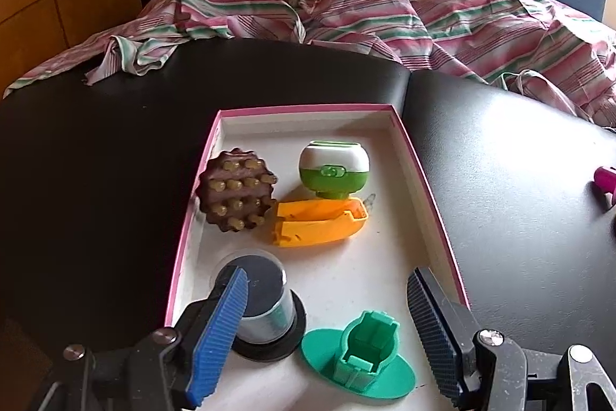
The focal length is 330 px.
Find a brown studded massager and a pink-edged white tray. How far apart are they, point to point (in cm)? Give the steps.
Brown studded massager: at (236, 197), depth ≈ 23.5 cm
Pink-edged white tray: at (402, 235), depth ≈ 26.0 cm
Difference across the image ≈ 13.3 cm
Depth difference = 26.0 - 23.5 = 2.5 cm
Total distance = sqrt(difference across the image^2 + depth difference^2) = sqrt(13.3^2 + 2.5^2) = 13.5 cm
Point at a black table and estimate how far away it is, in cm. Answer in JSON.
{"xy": [89, 160], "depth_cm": 32.6}
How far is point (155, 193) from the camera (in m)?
0.29
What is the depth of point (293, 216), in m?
0.25
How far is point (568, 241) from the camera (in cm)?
26.9
